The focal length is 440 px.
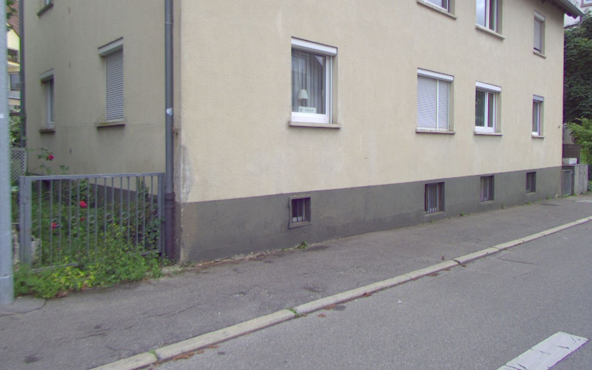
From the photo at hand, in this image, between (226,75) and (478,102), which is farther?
(478,102)

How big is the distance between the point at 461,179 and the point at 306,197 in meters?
5.57

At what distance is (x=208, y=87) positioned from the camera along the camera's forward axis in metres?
6.11

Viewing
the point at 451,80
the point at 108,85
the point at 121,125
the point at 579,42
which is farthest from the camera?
the point at 579,42

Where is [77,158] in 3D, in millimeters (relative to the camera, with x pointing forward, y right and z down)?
(9055, -4561, -532)

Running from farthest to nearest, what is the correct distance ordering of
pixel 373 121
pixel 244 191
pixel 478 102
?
1. pixel 478 102
2. pixel 373 121
3. pixel 244 191

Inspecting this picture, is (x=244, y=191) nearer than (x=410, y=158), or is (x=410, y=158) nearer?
(x=244, y=191)

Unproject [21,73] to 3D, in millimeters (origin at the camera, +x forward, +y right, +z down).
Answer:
(11956, -7646, -2976)

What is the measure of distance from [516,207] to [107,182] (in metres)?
11.5

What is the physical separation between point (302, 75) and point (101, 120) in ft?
12.7

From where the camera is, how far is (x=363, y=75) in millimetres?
8471

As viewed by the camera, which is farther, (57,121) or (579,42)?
(579,42)

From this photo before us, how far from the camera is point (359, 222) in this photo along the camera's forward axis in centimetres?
865

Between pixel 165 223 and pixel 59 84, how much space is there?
18.8 ft

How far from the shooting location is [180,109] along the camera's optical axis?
5.87 meters

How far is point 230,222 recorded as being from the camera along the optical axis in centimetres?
650

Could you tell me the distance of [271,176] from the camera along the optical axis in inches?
277

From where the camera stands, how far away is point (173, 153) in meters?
5.96

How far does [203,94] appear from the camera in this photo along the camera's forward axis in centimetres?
605

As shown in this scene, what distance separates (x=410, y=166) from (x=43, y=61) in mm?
9202

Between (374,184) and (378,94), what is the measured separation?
1.77m

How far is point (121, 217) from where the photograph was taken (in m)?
5.92

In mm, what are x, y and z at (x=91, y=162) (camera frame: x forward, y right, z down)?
(8439, -3965, -429)
